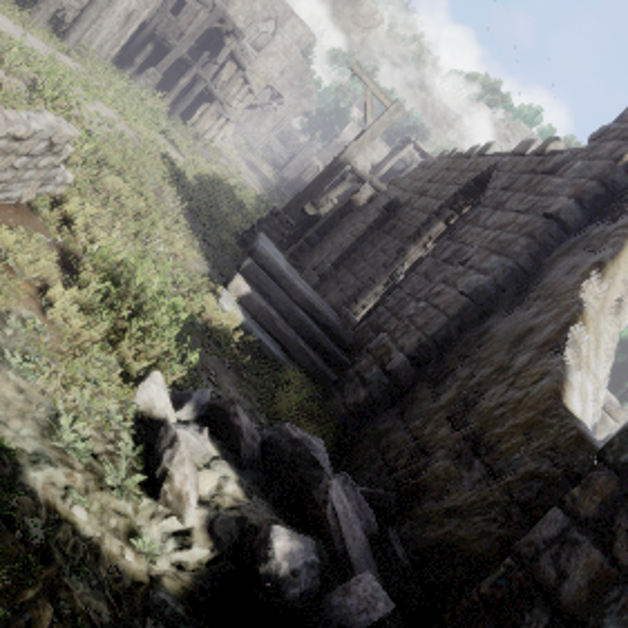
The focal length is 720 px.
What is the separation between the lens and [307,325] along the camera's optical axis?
1135 centimetres

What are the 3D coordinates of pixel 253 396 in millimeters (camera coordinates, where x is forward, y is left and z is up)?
(8305, 686, -913)

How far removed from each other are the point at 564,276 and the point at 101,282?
16.4 ft

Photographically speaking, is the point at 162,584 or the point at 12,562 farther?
the point at 162,584

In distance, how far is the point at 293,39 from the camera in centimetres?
5348

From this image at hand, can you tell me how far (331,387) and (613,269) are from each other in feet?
14.0

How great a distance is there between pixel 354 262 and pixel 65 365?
12.0 metres

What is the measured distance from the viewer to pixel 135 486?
4.98m

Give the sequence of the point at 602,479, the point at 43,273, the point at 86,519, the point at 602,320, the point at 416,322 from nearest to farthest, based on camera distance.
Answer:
the point at 86,519, the point at 602,479, the point at 43,273, the point at 602,320, the point at 416,322

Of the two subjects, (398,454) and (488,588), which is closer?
(488,588)

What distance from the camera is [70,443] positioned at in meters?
4.74

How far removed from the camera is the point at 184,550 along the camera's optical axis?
15.4 ft

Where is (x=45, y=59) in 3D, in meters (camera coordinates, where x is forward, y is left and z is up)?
(12.67, 4.86, 4.65)

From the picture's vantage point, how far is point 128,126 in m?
14.6

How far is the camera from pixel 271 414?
8.15 metres

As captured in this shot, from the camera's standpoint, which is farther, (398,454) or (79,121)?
(79,121)

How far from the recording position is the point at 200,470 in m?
5.37

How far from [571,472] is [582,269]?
3.06 meters

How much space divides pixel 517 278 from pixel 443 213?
5910 millimetres

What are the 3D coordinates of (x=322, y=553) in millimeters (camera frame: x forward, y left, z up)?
(5245, -67, -1674)

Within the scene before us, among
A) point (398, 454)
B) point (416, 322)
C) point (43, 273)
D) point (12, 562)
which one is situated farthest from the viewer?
point (416, 322)

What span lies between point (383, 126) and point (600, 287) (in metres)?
9.16

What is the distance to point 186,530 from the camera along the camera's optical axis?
481cm
